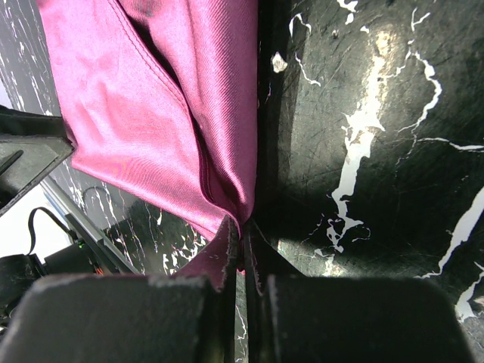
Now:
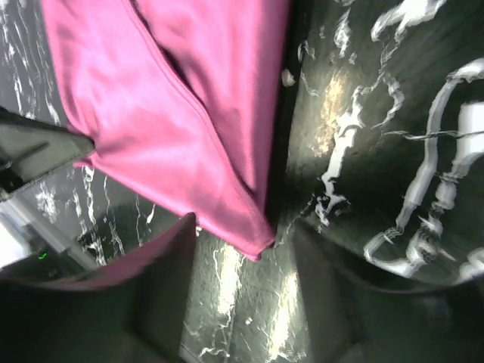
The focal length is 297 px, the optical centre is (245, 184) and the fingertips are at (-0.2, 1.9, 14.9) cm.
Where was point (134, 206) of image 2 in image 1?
[144, 207]
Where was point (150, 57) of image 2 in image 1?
[125, 36]
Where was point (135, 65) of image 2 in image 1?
[114, 47]
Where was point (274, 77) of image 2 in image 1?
[251, 60]
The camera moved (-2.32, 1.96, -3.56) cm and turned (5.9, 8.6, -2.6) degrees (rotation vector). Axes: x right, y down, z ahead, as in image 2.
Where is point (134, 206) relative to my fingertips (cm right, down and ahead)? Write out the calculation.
Match in image 1: (144, 207)
Lens distortion: small
With the camera's turn undone = (144, 207) rotated by (-5.9, -8.6, 2.6) degrees = (88, 235)
Shift in x = 88 - 134 = -46 px
Pixels from centre = 88 - 245 = -157 px
Depth = (focal length * move right - pixels from centre * move ahead) / shift = (297 * (-2.32) - (-157) * (-3.56)) / (-46) = (-689.04 - 558.92) / (-46) = -1247.96 / (-46) = 27.1 cm
Right of the camera = (x - centre x) * depth / focal length = (134 - 245) * 27.1 / 297 = -10.1 cm
Down from the camera = (y - centre y) * depth / focal length = (206 - 184) * 27.1 / 297 = 2.0 cm
From the fingertips = (right, down, depth) - fingertips = (-10.1, 2.0, 27.1) - (-0.2, 1.9, 14.9) = (-9.9, 0.1, 12.2) cm
Is that point where the fingertips would close? no
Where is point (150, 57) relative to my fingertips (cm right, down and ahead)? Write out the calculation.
Match in image 1: (125, 36)
Lens distortion: small
With the camera's turn undone = (125, 36) rotated by (-5.9, -8.6, 2.6) degrees = (83, 57)
Shift in x = 83 - 150 = -67 px
Pixels from centre = 83 - 245 = -162 px
Depth = (focal length * move right - pixels from centre * move ahead) / shift = (297 * (-2.32) - (-162) * (-3.56)) / (-67) = (-689.04 - 576.72) / (-67) = -1265.76 / (-67) = 18.9 cm
Right of the camera = (x - centre x) * depth / focal length = (150 - 245) * 18.9 / 297 = -6.0 cm
Down from the camera = (y - centre y) * depth / focal length = (57 - 184) * 18.9 / 297 = -8.1 cm
From the fingertips = (right, down, depth) - fingertips = (-6.0, -8.1, 18.9) - (-0.2, 1.9, 14.9) = (-5.8, -10.0, 4.0) cm
Is that point where the fingertips would close? no
